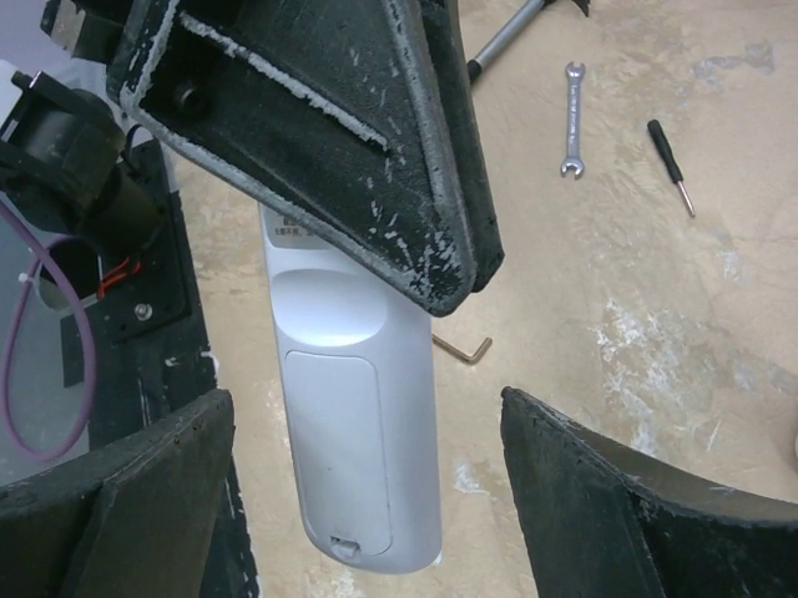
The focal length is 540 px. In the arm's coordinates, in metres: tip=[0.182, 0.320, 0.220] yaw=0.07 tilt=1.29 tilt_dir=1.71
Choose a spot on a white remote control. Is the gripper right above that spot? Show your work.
White remote control: at (352, 327)
Spot straight below the gripper: (364, 402)
Gap right in the image ≈ 0.006 m (measured in the arm's xy plane; from this camera angle, the point appears left of the landing spot)
Gap up in the image ≈ 0.008 m
Image right, in the arm's axes = (cos(yaw), sin(yaw)) = (cos(0.07), sin(0.07)) = (0.998, 0.070)
Image up, in the arm's axes = (-sin(yaw), cos(yaw)) = (-0.070, 0.998)
Move = gap right * image right + gap up * image up = 0.006 * (0.998, 0.070) + 0.008 * (-0.070, 0.998) = (0.005, 0.008) m
Target = tip + move = (0.182, 0.320) + (0.005, 0.008) = (0.187, 0.328) m
Distance to move = sqrt(0.005^2 + 0.008^2) = 0.009 m
Lined up (within 0.02 m)? 0.009 < 0.02, so yes
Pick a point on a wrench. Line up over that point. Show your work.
Wrench: at (576, 71)
Spot straight below the gripper: (364, 402)
Gap right in the image ≈ 0.120 m
Gap up in the image ≈ 0.309 m
Image right, in the arm's axes = (cos(yaw), sin(yaw)) = (cos(0.07), sin(0.07)) = (0.998, 0.070)
Image up, in the arm's axes = (-sin(yaw), cos(yaw)) = (-0.070, 0.998)
Move = gap right * image right + gap up * image up = 0.120 * (0.998, 0.070) + 0.309 * (-0.070, 0.998) = (0.098, 0.317) m
Target = tip + move = (0.182, 0.320) + (0.098, 0.317) = (0.280, 0.637) m
Distance to move = sqrt(0.098^2 + 0.317^2) = 0.332 m
Lined up to begin with (within 0.02 m)? 0.332 >= 0.02, so no
